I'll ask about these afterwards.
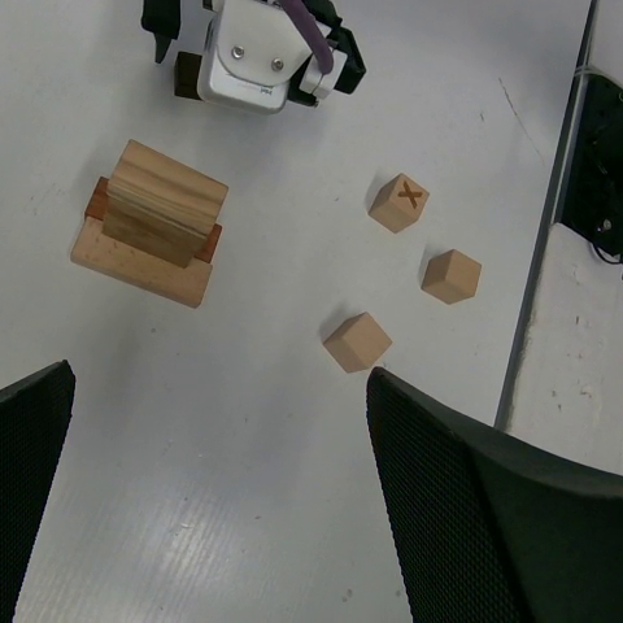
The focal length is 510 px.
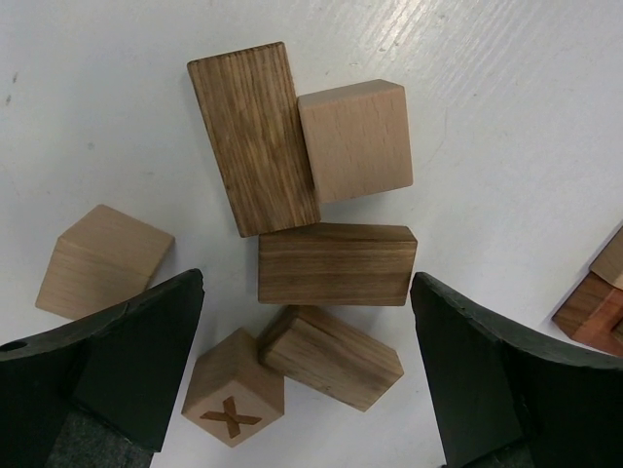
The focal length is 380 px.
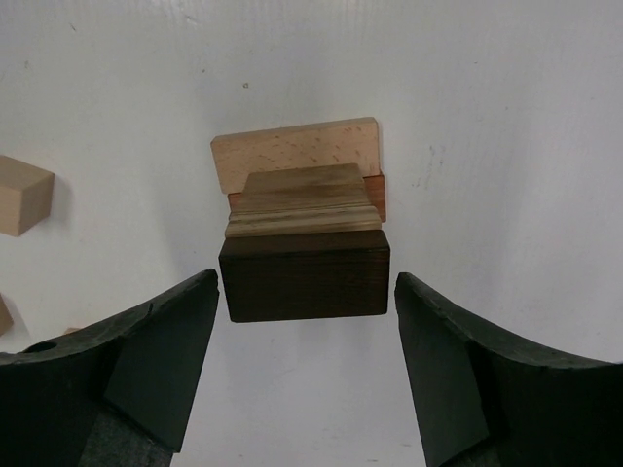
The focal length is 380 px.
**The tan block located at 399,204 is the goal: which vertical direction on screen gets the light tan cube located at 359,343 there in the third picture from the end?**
Up

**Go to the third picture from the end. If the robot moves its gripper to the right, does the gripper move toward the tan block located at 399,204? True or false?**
True

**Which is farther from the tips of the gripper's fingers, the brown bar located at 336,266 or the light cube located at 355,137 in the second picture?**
The light cube

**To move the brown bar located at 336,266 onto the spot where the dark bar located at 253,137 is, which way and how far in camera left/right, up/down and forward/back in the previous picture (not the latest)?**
2.7 centimeters left; 4.3 centimeters up; 2.3 centimeters back

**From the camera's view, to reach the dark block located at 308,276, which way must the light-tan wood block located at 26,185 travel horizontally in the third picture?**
Right

